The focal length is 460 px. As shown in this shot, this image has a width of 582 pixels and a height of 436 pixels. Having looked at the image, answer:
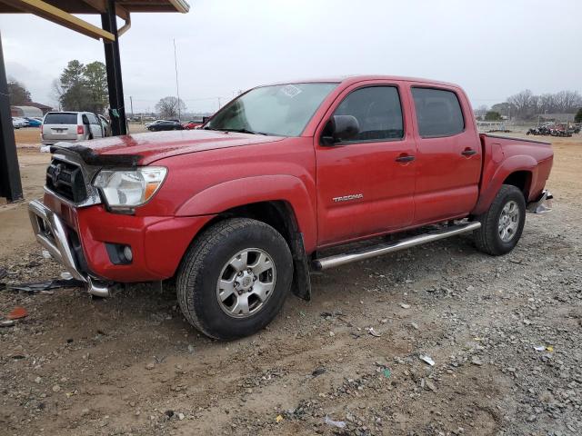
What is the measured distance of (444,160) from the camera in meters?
4.41

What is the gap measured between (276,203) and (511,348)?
1991mm

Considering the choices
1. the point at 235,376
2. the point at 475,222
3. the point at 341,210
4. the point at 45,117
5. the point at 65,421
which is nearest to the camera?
the point at 65,421

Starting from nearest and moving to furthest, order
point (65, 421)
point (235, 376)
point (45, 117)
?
point (65, 421) → point (235, 376) → point (45, 117)

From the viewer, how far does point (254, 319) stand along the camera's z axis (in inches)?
129

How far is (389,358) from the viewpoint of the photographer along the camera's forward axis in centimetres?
314

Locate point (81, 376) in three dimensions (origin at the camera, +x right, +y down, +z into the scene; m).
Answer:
(-1.30, 0.99, 2.87)

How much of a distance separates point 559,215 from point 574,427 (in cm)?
596

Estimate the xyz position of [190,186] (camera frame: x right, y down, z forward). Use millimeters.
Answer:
(-628, -196, 2877)

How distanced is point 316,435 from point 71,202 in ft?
7.01

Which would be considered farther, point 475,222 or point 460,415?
point 475,222

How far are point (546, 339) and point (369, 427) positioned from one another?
5.89 feet

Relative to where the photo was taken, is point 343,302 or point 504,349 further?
point 343,302

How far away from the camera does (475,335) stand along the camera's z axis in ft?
11.4

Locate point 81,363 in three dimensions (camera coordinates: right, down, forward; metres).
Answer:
(-1.36, 0.95, 2.99)

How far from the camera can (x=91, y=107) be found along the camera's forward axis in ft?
217

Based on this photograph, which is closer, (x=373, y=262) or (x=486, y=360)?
(x=486, y=360)

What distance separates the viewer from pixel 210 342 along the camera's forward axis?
10.7 ft

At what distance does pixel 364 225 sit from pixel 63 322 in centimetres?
250

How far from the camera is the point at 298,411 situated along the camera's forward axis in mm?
2586

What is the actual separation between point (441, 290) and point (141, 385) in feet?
9.29

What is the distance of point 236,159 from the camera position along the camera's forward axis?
3100 mm

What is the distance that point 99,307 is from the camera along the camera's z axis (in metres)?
3.74
